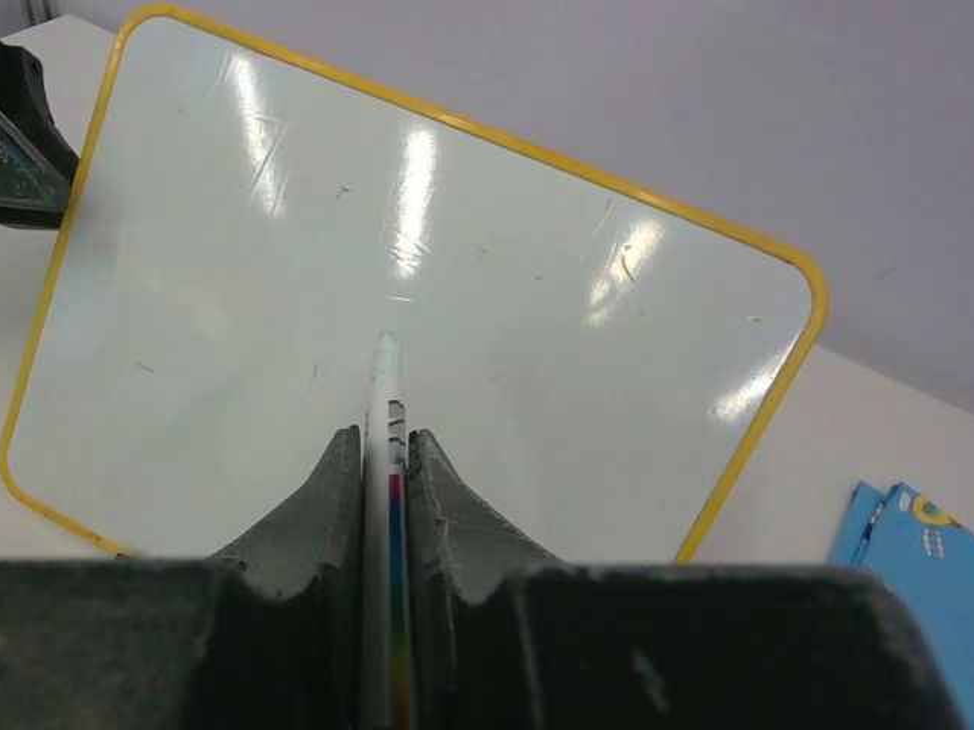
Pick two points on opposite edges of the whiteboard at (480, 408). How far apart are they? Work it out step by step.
Real size ≈ 34.5 cm
Endpoints: (56, 245), (721, 501)
Apparent size = sqrt((721 - 56)^2 + (501 - 245)^2) = 713 px
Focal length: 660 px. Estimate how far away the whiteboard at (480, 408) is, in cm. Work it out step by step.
Distance = focal length * real size / apparent size = 660 * 34.5 / 713 = 31.9 cm
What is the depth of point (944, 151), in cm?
51.1
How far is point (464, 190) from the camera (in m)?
0.292
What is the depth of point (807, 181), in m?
0.567
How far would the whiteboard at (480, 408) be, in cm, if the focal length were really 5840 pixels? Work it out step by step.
Distance = focal length * real size / apparent size = 5840 * 34.5 / 713 = 282.6 cm
